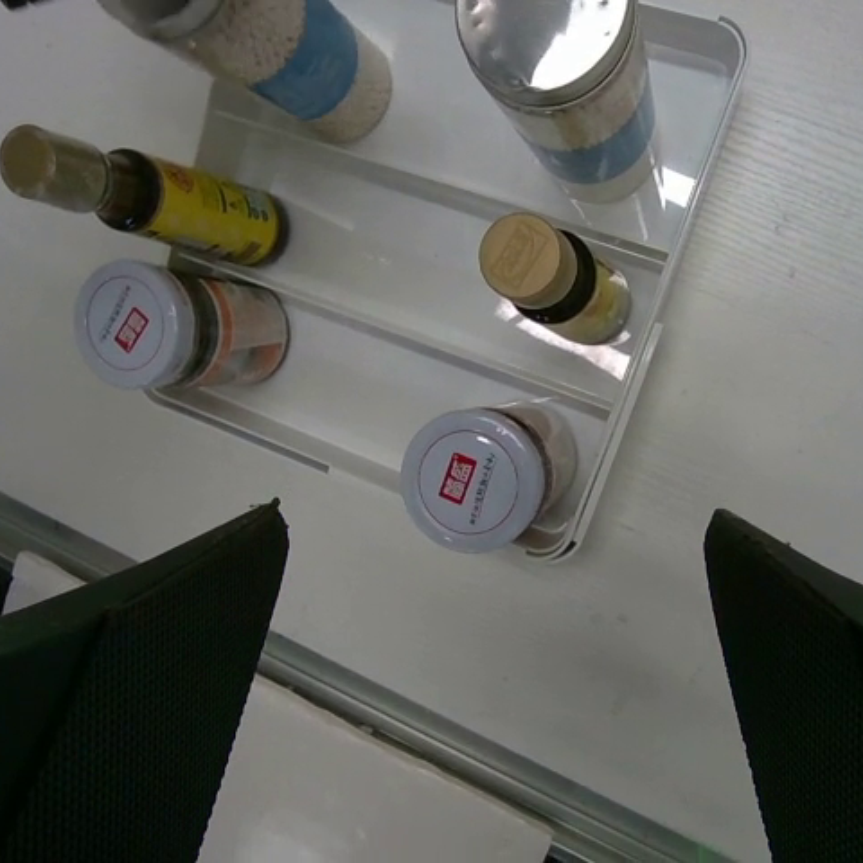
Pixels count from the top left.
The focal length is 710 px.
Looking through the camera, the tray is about 40.3 centimetres away.
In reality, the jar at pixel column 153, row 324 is 5.6 centimetres wide.
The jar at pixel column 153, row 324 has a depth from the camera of 33.0 centimetres.
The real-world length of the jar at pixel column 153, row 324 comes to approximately 10.7 centimetres.
